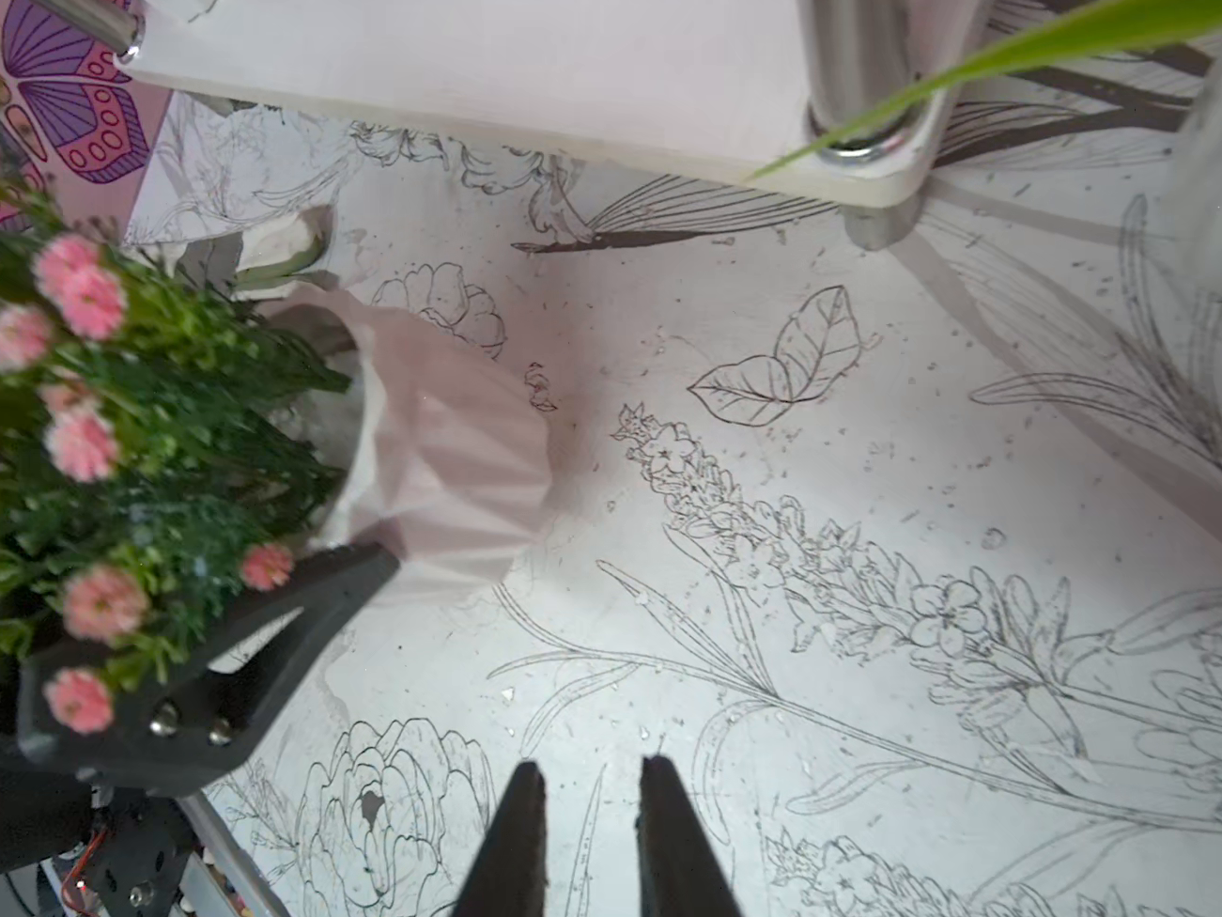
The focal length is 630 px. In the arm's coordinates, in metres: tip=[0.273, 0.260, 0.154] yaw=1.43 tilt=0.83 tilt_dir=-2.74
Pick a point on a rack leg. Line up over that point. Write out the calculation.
Rack leg: pixel (855, 2)
Spot straight below the gripper: (796, 684)
Error right in the picture ~ 0.044 m
Error up in the picture ~ 0.139 m
Picture right, in the arm's axes = (cos(yaw), sin(yaw)) = (cos(1.43), sin(1.43)) = (0.140, 0.990)
Picture up, in the arm's axes = (-sin(yaw), cos(yaw)) = (-0.990, 0.140)
Move = error right * picture right + error up * picture up = 0.044 * (0.140, 0.990) + 0.139 * (-0.990, 0.140) = (-0.131, 0.063) m
New position = tip + move = (0.273, 0.260) + (-0.131, 0.063) = (0.142, 0.323) m
Distance to move = sqrt((-0.131)**2 + 0.063**2) = 0.145 m
Lined up already (within 0.02 m)? 0.145 >= 0.02, so no
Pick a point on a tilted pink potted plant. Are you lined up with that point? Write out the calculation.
Tilted pink potted plant: pixel (453, 461)
Spot straight below the gripper: (796, 684)
Error right in the picture ~ -0.074 m
Error up in the picture ~ 0.062 m
Picture right, in the arm's axes = (cos(yaw), sin(yaw)) = (cos(1.43), sin(1.43)) = (0.140, 0.990)
Picture up, in the arm's axes = (-sin(yaw), cos(yaw)) = (-0.990, 0.140)
Move = error right * picture right + error up * picture up = -0.074 * (0.140, 0.990) + 0.062 * (-0.990, 0.140) = (-0.072, -0.065) m
New position = tip + move = (0.273, 0.260) + (-0.072, -0.065) = (0.201, 0.195) m
Distance to move = sqrt((-0.072)**2 + (-0.065)**2) = 0.097 m
Lined up (within 0.02 m)? 0.097 >= 0.02, so no
